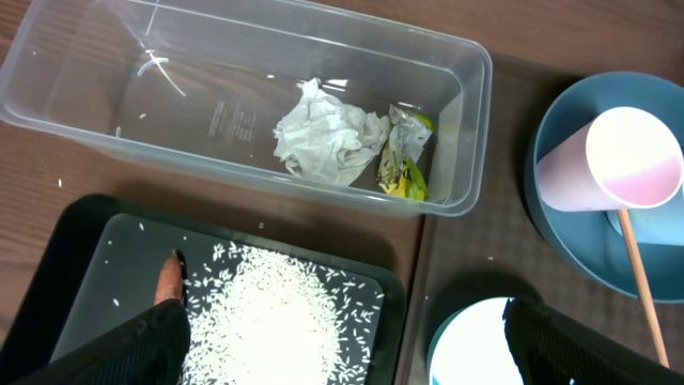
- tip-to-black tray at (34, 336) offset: 23 centimetres left; 14 centimetres down; 11 centimetres forward
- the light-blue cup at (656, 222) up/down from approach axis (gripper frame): 7 centimetres down
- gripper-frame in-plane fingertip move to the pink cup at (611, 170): 21 centimetres right; 3 centimetres down
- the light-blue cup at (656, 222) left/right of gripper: Right
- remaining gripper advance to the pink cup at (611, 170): 18 centimetres
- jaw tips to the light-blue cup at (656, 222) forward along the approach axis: 17 centimetres
